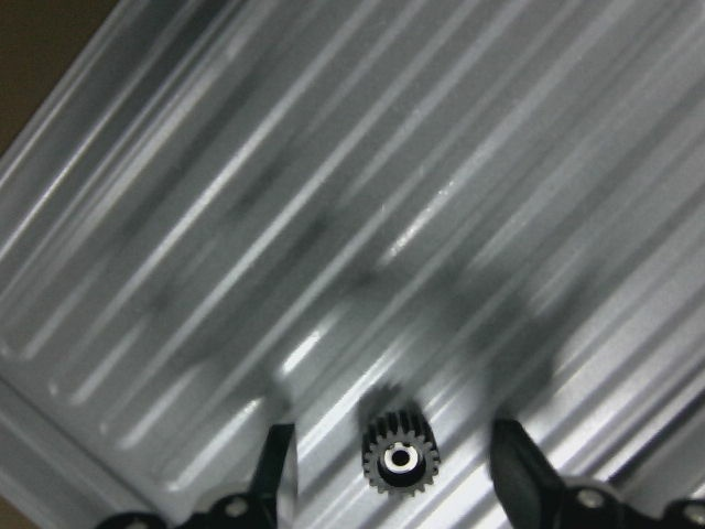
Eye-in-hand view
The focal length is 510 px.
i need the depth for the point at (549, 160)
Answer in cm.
The point at (549, 160) sits about 14.0 centimetres away.

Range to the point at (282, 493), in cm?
12.8 centimetres or so.

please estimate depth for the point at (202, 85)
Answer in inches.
The camera is 5.6 inches from the point at (202, 85).

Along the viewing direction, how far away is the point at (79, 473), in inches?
6.3 inches or so.

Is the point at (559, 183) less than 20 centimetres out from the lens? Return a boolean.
True

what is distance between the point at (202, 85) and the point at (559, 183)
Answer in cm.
I'd say 10.2 centimetres.

